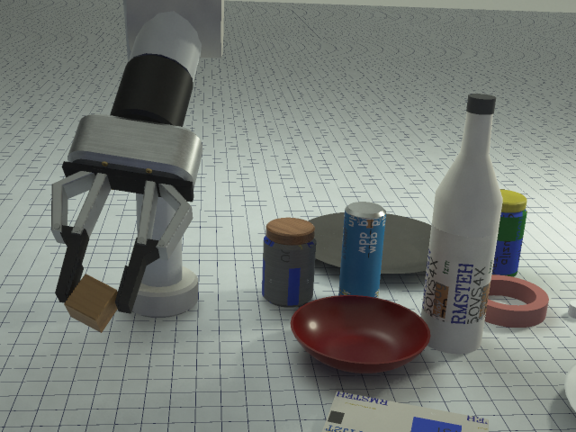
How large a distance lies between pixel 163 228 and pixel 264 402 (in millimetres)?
260

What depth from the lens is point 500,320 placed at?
96.9cm

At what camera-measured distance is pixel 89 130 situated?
583 mm

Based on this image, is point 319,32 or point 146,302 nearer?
point 146,302

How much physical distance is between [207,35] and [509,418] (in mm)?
490

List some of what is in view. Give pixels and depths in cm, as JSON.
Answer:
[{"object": "can", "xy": [362, 249], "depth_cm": 96.5}]

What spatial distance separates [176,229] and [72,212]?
77.5 cm

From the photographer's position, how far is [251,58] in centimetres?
286.9

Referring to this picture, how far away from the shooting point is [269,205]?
1.358 meters

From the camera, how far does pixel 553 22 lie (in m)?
4.674

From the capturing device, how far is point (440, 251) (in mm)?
871

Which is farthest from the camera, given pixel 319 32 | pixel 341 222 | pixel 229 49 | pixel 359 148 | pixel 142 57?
pixel 319 32

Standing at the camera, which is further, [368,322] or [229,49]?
[229,49]

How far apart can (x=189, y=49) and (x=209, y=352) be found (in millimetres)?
387

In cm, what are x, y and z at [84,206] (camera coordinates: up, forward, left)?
(0.7, 56.4, 15.1)

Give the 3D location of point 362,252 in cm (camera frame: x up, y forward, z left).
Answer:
(-4.6, 96.6, -9.5)

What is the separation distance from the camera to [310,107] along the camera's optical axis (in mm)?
2125

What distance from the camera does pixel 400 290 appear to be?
105.7 centimetres
